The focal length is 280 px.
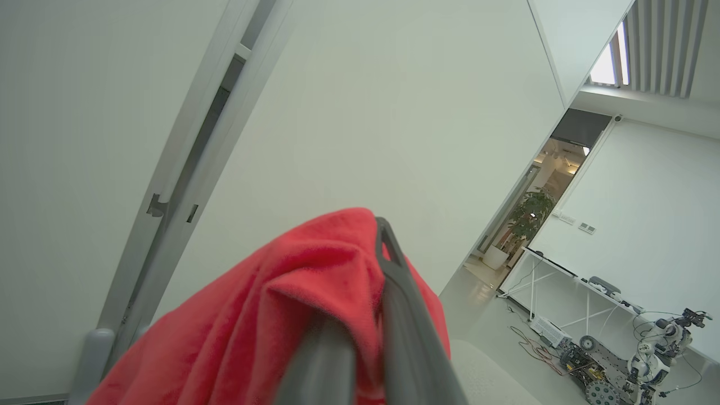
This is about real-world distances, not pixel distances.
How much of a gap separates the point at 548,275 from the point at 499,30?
3.32 metres

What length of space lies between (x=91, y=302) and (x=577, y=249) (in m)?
3.79

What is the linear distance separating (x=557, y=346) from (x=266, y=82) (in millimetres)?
3403

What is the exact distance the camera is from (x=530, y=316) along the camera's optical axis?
314.6 cm

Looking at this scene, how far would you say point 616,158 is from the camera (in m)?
2.85

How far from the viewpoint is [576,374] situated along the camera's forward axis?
2.19m

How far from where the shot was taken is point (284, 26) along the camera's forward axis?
400mm

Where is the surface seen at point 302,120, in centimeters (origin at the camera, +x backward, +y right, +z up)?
(-48.7, -9.9, 14.4)

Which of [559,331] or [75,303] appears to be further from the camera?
[559,331]

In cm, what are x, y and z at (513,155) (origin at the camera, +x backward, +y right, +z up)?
(-93.5, 53.1, 15.9)

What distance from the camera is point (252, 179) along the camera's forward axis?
49.6 cm

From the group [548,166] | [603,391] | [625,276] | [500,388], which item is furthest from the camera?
[548,166]

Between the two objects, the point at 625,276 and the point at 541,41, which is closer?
the point at 541,41

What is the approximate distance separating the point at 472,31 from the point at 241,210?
61.0 cm

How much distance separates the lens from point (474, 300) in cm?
295.1

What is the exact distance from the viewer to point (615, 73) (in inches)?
94.47

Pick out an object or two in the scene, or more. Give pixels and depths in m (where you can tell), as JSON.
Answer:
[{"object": "red garment", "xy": [292, 314]}, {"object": "white table", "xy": [592, 293], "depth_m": 2.697}]

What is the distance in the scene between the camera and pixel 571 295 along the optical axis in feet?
9.34
